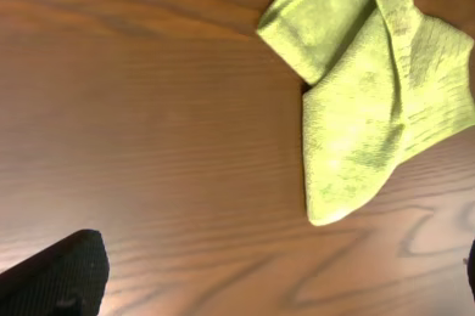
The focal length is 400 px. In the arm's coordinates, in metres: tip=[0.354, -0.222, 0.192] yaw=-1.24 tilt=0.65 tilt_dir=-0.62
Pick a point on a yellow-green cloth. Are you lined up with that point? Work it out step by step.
Yellow-green cloth: pixel (379, 56)
Where the gripper would land if lowered straight down: (123, 131)
Error right in the picture ≈ 0.213 m
Error up in the picture ≈ 0.055 m
Picture right, in the arm's axes = (cos(yaw), sin(yaw)) = (cos(-1.24), sin(-1.24)) = (0.325, -0.946)
Picture up, in the arm's axes = (-sin(yaw), cos(yaw)) = (0.946, 0.325)
Move = error right * picture right + error up * picture up = 0.213 * (0.325, -0.946) + 0.055 * (0.946, 0.325) = (0.121, -0.184) m
Target = tip + move = (0.354, -0.222) + (0.121, -0.184) = (0.475, -0.406) m
Distance to move = sqrt(0.121^2 + (-0.184)^2) = 0.220 m
Lined up (within 0.02 m)? 0.220 >= 0.02, so no
